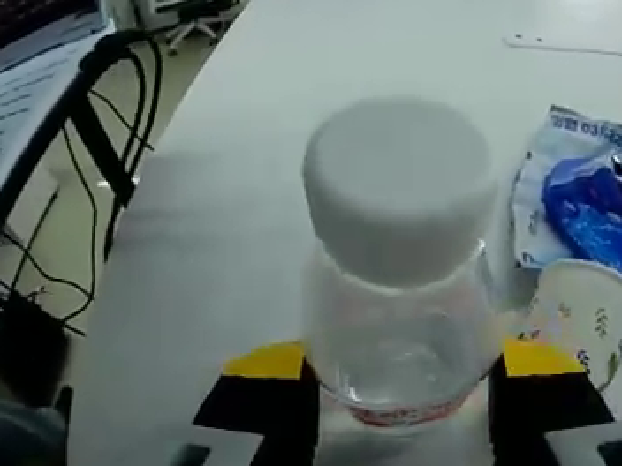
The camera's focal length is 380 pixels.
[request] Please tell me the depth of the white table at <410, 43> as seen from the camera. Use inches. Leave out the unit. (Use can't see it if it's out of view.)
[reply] 17.9
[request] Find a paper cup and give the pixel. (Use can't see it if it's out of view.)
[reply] <591, 316>
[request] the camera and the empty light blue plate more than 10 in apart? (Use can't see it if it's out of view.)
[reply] can't see it
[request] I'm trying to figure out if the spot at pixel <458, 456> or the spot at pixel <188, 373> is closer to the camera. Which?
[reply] spot at pixel <458, 456>
